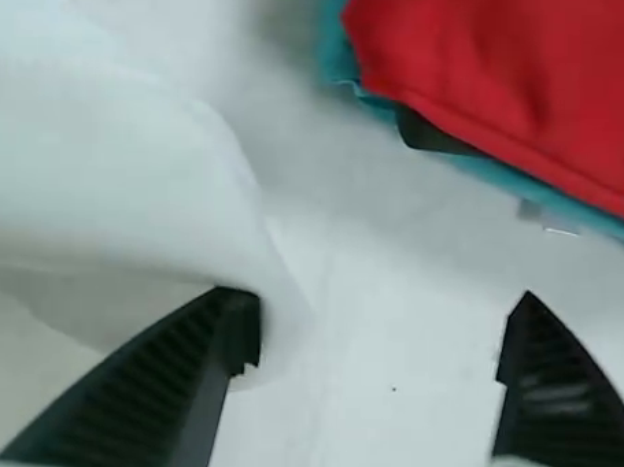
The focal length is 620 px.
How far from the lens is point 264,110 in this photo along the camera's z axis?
185 millimetres

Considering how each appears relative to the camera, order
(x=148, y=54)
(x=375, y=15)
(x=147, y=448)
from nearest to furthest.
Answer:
1. (x=147, y=448)
2. (x=375, y=15)
3. (x=148, y=54)

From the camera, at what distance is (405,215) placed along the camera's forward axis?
0.646 feet

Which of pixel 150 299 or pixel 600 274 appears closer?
pixel 150 299

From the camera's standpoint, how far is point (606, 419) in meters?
0.09

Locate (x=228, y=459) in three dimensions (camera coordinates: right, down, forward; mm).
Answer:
(-24, 64, 179)

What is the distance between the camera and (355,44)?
14.7 cm

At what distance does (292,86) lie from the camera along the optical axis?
0.616 ft

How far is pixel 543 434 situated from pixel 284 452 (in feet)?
0.36

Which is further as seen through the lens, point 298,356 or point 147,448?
point 298,356

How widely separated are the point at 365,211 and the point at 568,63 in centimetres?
7.1

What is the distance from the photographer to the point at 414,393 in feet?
0.64

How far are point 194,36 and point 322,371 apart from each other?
4.22 inches

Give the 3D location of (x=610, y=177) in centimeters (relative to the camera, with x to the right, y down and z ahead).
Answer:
(7.4, -1.4, 15.7)

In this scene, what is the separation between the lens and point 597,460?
8.4 centimetres

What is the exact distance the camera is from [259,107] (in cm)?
18.5

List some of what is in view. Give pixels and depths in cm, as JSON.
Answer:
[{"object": "dark shirt", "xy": [431, 136], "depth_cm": 15.4}]

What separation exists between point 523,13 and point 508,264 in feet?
0.29
